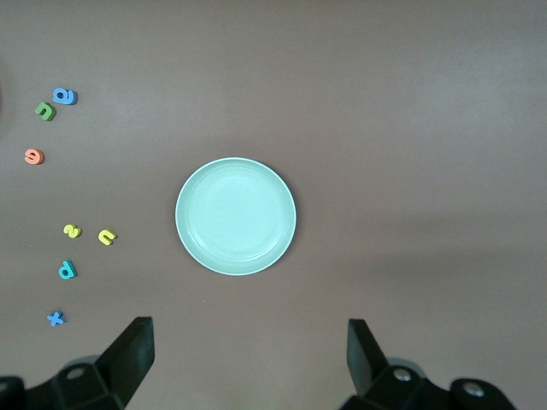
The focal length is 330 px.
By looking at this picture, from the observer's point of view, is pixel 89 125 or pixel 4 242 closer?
pixel 89 125

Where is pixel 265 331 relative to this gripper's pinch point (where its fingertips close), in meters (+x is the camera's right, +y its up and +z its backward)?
(-0.008, -0.171, -0.442)

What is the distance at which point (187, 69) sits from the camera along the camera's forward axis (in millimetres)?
532

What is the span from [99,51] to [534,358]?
0.93 m

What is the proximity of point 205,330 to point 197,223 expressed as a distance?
206 millimetres

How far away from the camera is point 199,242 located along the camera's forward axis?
57.0 centimetres

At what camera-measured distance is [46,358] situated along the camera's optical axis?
63.0 cm

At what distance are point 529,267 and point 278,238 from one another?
0.44 metres

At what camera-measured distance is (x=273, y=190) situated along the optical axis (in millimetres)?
552

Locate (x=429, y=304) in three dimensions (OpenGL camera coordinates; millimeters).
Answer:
(275, -176, -588)

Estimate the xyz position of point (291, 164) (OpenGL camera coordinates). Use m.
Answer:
(0.027, 0.070, -0.553)

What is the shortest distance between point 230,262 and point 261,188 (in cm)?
14.0

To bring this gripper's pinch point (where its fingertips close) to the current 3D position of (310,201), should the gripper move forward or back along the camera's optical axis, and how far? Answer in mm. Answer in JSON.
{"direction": "forward", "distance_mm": 399}

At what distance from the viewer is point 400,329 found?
59.8 cm

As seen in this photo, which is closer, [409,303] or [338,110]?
[338,110]

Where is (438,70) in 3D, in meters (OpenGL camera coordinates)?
(0.260, 0.216, -0.522)

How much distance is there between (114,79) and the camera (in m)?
0.54

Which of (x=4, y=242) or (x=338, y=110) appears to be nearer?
(x=338, y=110)

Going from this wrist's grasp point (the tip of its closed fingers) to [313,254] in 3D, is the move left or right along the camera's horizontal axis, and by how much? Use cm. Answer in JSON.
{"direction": "right", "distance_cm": 7.6}

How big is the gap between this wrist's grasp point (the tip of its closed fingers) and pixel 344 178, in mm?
424

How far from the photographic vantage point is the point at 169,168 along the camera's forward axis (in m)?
0.56

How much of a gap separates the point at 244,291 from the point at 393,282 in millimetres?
265

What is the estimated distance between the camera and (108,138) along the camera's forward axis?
0.55 meters

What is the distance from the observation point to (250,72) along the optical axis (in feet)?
1.74

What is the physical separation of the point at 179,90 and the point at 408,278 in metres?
0.51
